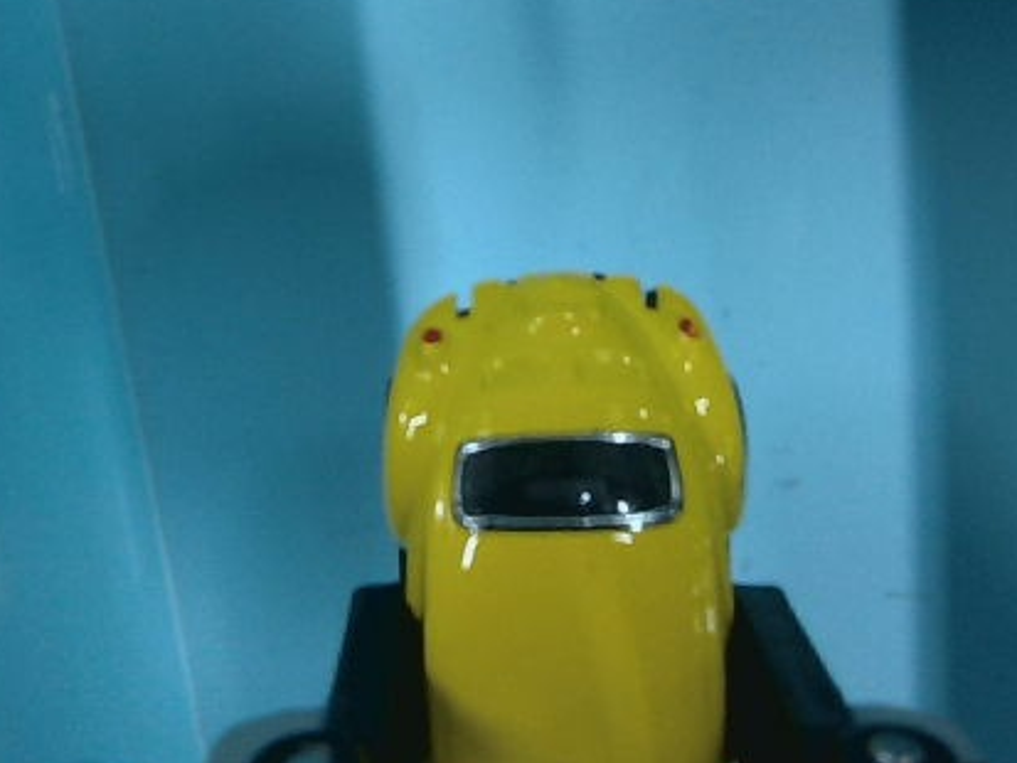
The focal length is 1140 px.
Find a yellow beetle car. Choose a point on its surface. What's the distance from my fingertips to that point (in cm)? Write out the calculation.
Where the fingertips would meet: at (569, 658), depth ~ 16.0 cm
Yellow beetle car: at (562, 424), depth ~ 14.5 cm
Ahead = object depth - fingertip depth = 14.5 - 16.0 = -1.5 cm
Right of the fingertips ~ -0.2 cm
Down from the fingertips ~ -3.5 cm
Total distance = sqrt(ahead**2 + right**2 + down**2) = sqrt((-1.5)**2 + (-0.2)**2 + (-3.5)**2) = 3.8 cm
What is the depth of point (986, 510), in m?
0.227
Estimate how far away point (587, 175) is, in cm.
21.8
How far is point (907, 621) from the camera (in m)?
0.235
